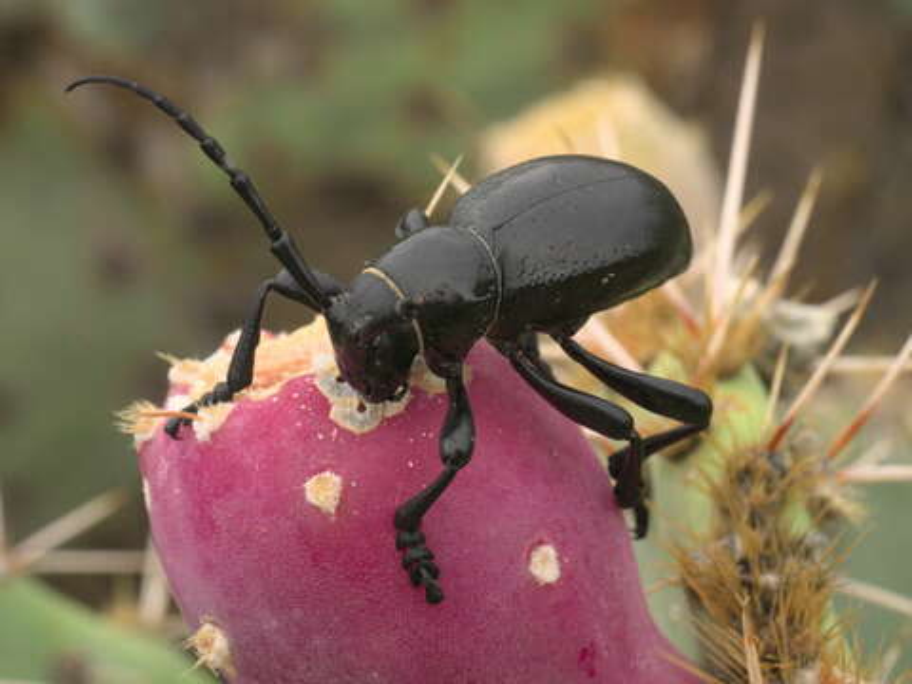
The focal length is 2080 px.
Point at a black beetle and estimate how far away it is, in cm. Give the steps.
Location: (494, 299)
Endpoints: (67, 88), (705, 396)
Span in pixels = √((705 - 67)² + (396 - 88)²) = 708 px
Physical span ≈ 4.8 cm
Depth = focal length × physical span / span in pixels = 2080 × 4.8 / 708 = 14.1 cm
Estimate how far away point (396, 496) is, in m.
0.125
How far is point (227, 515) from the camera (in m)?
0.124
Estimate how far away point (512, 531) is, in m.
0.126
